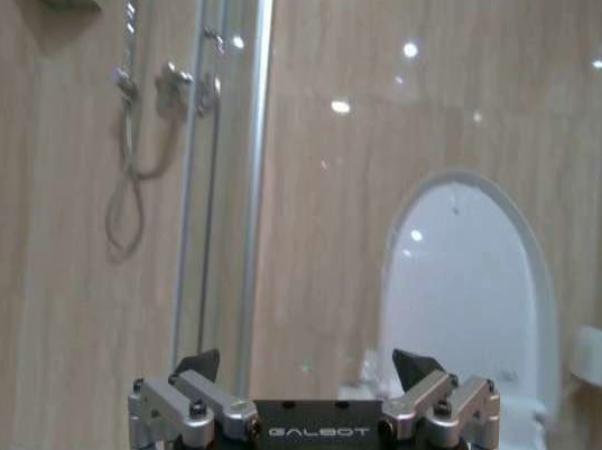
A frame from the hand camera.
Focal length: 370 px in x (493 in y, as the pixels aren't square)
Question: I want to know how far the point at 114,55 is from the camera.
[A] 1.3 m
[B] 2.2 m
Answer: [A] 1.3 m

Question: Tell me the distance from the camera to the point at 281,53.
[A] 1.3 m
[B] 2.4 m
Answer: [A] 1.3 m

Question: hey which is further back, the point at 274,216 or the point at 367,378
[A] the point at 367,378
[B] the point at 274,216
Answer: [B] the point at 274,216

